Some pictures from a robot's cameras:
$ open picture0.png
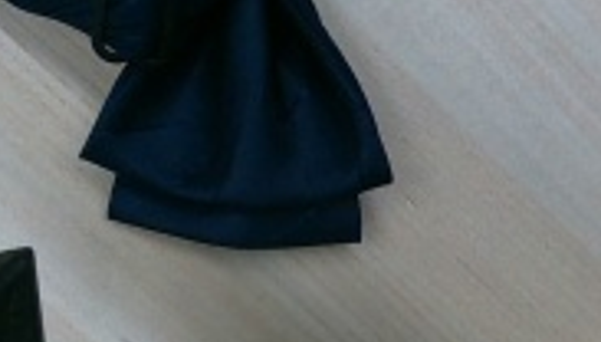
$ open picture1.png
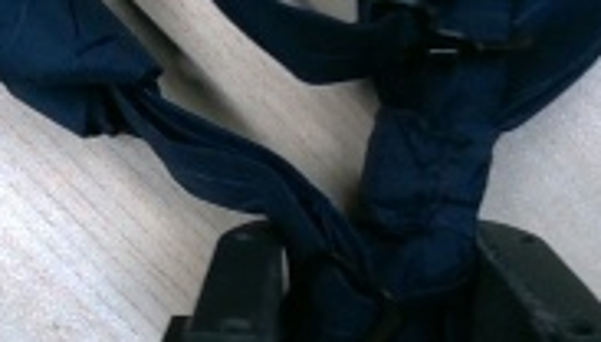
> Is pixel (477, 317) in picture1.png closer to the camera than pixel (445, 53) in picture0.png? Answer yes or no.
Yes
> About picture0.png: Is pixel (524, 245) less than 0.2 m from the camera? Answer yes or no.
Yes
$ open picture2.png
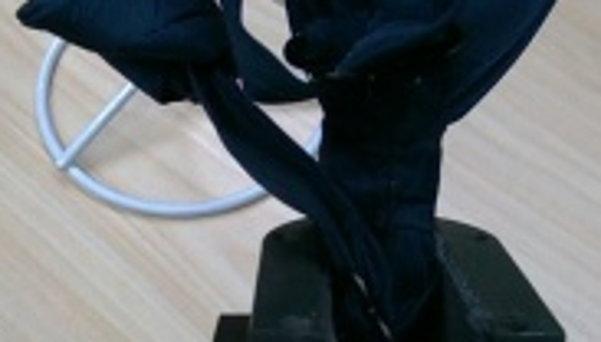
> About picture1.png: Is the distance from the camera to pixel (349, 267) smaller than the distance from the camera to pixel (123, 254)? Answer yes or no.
Yes
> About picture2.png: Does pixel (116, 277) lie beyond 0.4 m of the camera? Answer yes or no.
No
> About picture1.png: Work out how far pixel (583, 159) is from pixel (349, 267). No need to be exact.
0.05 m
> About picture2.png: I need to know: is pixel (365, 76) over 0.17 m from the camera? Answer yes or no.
No
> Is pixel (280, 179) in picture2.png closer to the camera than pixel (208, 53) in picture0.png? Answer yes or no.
Yes
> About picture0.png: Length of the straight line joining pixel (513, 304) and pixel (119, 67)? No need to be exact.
0.09 m
